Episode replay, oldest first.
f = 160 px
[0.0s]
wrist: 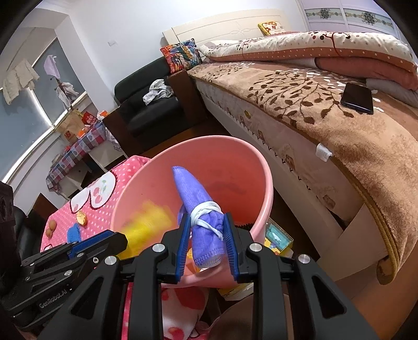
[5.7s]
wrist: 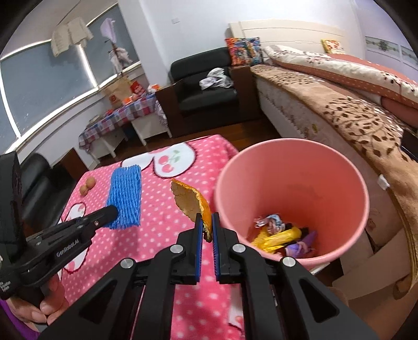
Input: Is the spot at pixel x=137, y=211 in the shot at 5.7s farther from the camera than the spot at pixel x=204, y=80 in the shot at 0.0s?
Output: Nope
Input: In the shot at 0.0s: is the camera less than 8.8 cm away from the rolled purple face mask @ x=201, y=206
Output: Nope
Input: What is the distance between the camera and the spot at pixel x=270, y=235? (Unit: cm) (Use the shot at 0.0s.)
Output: 32.7
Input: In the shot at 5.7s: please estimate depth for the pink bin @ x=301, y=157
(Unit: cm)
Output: 26.4
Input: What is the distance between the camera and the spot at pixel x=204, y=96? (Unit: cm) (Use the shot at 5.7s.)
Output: 133.1
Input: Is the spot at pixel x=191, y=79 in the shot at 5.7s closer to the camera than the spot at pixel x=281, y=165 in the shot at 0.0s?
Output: Nope
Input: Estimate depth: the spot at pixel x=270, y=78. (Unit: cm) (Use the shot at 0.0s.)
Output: 41.0
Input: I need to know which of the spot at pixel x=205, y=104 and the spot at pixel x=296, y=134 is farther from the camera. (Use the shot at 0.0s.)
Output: spot at pixel x=205, y=104
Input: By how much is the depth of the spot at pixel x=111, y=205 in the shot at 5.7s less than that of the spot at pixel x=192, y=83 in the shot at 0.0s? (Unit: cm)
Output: 105.8
